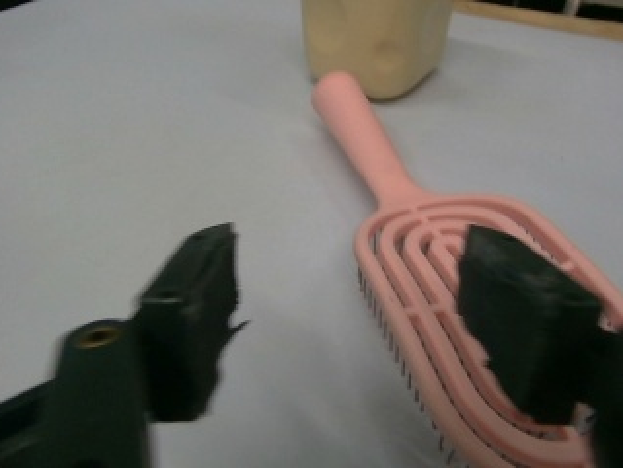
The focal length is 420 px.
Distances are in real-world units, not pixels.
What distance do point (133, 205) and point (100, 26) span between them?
0.988ft

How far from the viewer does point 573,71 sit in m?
0.311

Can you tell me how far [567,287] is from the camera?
0.236 ft

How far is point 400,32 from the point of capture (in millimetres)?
251

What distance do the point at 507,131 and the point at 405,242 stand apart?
0.143m

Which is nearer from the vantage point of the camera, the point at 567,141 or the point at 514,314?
the point at 514,314

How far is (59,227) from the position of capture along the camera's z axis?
0.222 meters

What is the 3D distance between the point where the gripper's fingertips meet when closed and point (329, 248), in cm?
9.0

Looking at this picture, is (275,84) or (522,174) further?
(275,84)

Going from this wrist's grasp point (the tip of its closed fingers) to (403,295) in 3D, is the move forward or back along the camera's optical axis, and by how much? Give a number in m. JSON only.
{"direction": "forward", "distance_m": 0.033}

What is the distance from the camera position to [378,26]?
250 millimetres

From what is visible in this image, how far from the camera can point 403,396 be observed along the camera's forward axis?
152 millimetres

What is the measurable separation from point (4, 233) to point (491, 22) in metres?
0.410

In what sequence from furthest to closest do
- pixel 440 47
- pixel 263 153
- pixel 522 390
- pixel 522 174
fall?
pixel 440 47 → pixel 263 153 → pixel 522 174 → pixel 522 390

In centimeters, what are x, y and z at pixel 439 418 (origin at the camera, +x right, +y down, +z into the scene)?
(3.5, 5.1, 11.6)

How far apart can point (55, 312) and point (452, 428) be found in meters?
0.168

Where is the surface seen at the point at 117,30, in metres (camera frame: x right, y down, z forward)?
(-0.193, -0.202, 0.415)

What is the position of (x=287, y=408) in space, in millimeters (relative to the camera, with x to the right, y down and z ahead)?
(-9, 62, 151)

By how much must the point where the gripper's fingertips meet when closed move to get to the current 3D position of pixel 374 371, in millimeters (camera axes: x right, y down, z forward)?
(17, 45, 46)

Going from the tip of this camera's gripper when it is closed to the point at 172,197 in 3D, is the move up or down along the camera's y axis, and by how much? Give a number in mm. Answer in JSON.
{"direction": "up", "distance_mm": 26}

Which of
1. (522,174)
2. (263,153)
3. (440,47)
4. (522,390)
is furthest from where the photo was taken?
(440,47)

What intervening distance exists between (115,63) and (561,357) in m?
0.397

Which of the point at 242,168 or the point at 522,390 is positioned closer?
the point at 522,390

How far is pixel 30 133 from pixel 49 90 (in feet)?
0.215

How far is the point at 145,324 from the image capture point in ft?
0.226

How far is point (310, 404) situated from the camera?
15.2 centimetres

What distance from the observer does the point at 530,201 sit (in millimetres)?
218
